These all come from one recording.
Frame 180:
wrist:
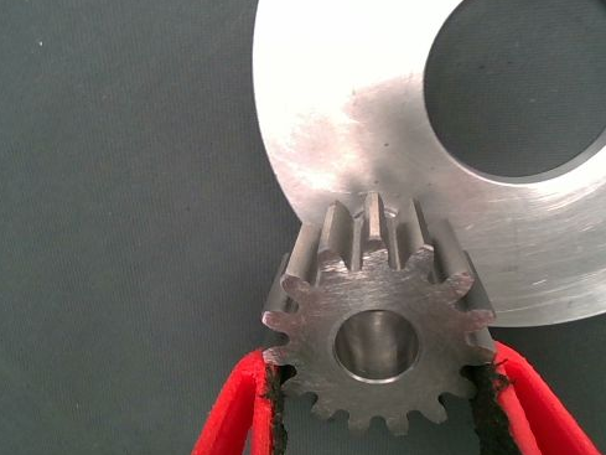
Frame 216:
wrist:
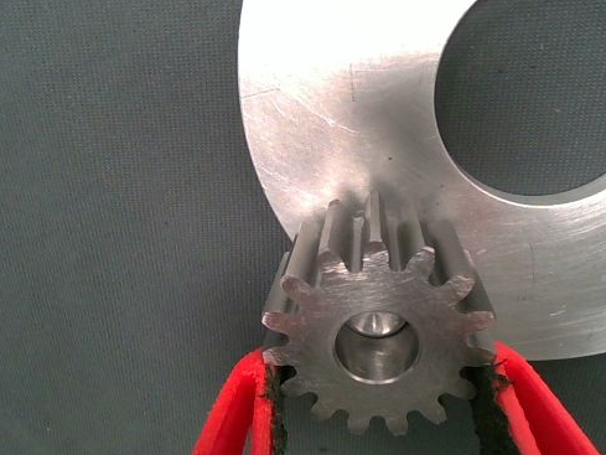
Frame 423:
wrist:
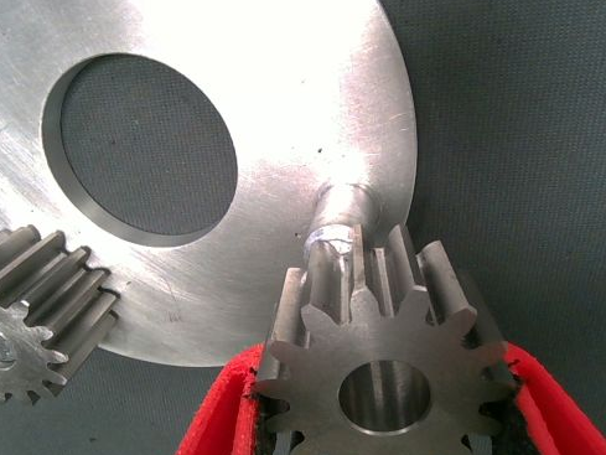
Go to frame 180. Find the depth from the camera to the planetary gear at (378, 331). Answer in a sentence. The depth of the planetary gear at (378, 331) is 3.5 in.
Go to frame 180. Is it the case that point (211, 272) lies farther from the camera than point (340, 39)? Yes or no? Yes
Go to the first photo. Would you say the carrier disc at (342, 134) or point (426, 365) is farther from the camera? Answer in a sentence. Measured from the camera, the farther of the carrier disc at (342, 134) and point (426, 365) is the carrier disc at (342, 134).
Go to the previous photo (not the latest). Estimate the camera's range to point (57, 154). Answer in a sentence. The distance between the camera and point (57, 154) comes out to 5.1 in.
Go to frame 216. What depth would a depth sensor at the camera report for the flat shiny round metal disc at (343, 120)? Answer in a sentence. In camera coordinates, the flat shiny round metal disc at (343, 120) has a depth of 4.2 in.
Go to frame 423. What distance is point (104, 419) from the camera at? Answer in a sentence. Seen from the camera, point (104, 419) lies at a depth of 7.1 in.
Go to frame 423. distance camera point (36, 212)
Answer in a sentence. From where the picture was taken, point (36, 212) is about 5.3 in away.
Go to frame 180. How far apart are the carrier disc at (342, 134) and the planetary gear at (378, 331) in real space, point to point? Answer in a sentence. The estimated distance from the planetary gear at (378, 331) to the carrier disc at (342, 134) is 2.2 in.
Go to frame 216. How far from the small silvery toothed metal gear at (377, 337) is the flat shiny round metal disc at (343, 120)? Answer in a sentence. The Euclidean distance from the flat shiny round metal disc at (343, 120) to the small silvery toothed metal gear at (377, 337) measures 1.9 in.
